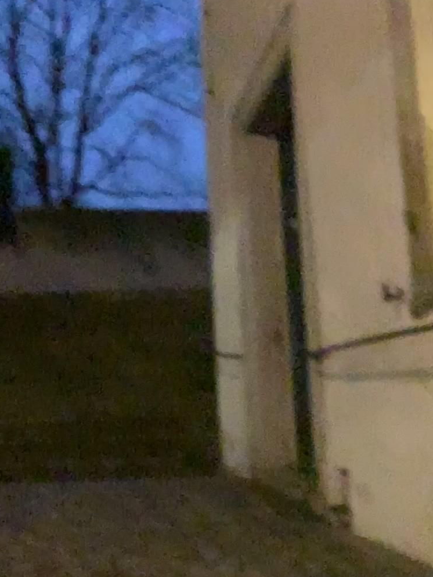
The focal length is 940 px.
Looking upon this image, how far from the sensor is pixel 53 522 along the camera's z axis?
4400 millimetres

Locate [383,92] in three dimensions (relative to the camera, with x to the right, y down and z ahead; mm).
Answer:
(655, -766, 3765)

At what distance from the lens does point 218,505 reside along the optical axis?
4.78m

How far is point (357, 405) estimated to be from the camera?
405 centimetres

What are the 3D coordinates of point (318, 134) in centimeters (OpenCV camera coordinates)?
(48, -71, 448)

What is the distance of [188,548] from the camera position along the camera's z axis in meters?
3.67

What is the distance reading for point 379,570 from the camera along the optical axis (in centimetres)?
326

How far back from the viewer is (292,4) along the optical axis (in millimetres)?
5012

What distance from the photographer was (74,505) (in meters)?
4.87

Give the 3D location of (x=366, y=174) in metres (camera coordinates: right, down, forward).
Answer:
(0.62, -0.46, 3.91)

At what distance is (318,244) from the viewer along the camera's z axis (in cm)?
446

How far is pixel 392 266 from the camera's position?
372 centimetres
